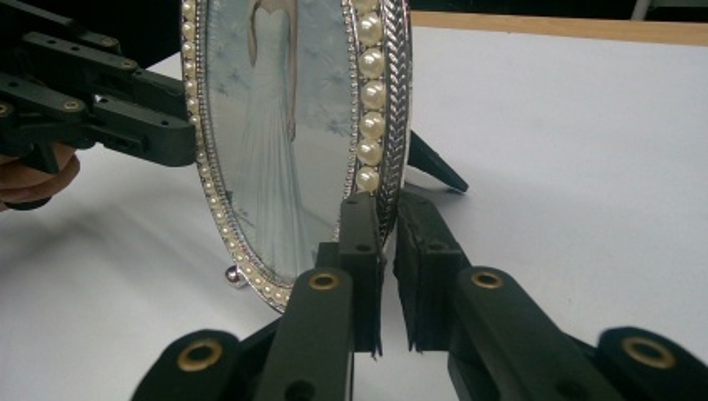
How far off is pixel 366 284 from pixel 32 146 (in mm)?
166

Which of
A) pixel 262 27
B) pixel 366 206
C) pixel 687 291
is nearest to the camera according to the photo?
pixel 366 206

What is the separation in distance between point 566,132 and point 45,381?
32.0 cm

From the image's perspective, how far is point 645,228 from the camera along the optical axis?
175 millimetres

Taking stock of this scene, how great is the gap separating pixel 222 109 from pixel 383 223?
10.4cm

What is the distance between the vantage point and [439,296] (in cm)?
7.5

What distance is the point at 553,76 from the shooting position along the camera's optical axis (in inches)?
11.27

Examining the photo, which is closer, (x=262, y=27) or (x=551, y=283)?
(x=262, y=27)

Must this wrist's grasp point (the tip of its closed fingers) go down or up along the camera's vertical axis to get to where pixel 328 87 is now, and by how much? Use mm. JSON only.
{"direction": "up", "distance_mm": 40}

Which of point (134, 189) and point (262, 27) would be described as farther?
point (134, 189)

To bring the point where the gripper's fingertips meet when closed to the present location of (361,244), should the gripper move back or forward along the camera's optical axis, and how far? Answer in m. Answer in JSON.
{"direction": "back", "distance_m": 0.038}

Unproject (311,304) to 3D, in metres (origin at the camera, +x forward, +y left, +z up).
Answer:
(0.061, 0.007, -0.018)

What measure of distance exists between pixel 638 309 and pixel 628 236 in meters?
0.040

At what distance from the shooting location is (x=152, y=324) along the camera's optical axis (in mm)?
185

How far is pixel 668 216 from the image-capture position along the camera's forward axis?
0.178 metres

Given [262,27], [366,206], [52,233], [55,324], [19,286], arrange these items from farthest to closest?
[52,233] → [19,286] → [55,324] → [262,27] → [366,206]

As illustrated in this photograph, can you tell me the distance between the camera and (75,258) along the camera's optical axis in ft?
0.758

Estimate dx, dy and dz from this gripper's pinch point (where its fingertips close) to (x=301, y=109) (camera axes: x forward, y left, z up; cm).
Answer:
(1.0, 2.6, 3.7)

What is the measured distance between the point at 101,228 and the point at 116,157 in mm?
93

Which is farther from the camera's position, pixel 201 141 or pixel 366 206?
pixel 201 141

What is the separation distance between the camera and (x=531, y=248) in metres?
0.178

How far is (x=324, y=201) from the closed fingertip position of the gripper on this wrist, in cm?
2.1

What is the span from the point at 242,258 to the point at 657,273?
185 mm

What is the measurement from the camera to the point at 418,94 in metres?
0.302

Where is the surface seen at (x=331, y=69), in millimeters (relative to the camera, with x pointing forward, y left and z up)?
(105, 6, 38)

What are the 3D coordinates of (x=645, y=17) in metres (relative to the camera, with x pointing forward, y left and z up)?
(1.283, -1.038, 0.649)

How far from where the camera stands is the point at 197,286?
0.197 meters
